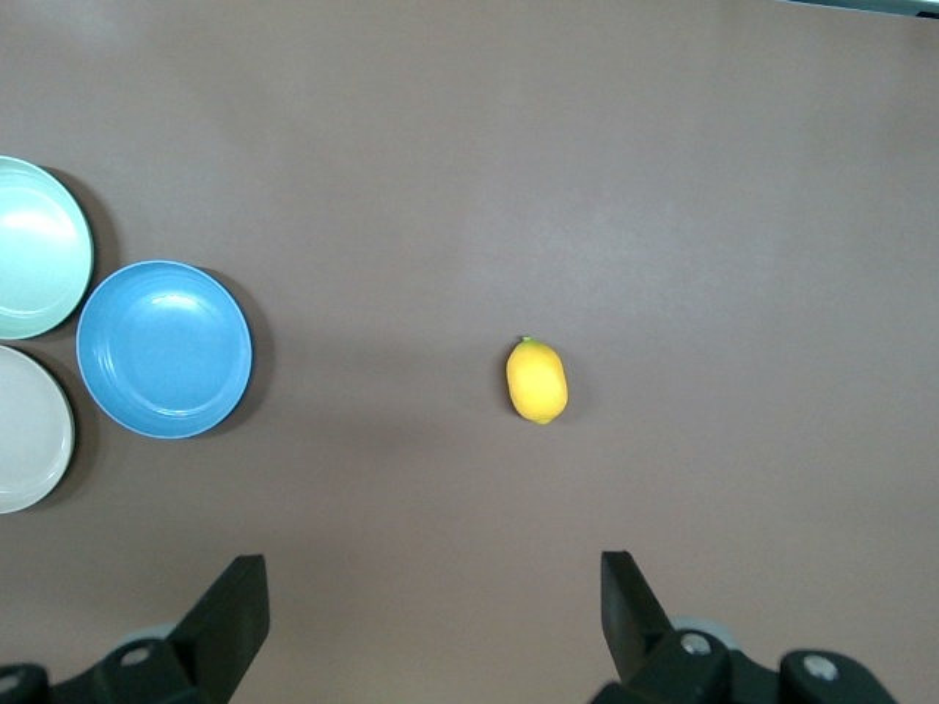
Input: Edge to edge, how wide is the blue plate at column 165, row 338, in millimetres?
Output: 196
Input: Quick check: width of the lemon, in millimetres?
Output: 57
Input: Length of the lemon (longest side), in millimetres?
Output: 86
